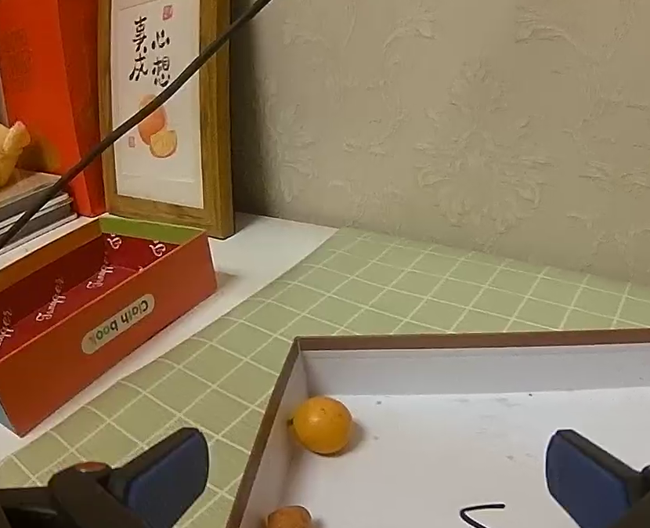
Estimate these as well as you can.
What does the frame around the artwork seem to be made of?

Wood

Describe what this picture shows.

Two gripper fingers reach over a shallow white tray holding small round orange and brown items, on a table with a green checked cover, near an open red box and a framed print.

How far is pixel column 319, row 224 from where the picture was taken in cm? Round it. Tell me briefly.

I'd say 68 centimetres.

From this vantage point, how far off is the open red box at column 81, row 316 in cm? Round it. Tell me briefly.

41 centimetres, roughly.

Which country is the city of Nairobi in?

Nairobi is in Kenya.

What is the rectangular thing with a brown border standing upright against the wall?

A framed picture

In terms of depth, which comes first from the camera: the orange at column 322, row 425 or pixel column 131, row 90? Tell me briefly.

The orange at column 322, row 425 is nearer.

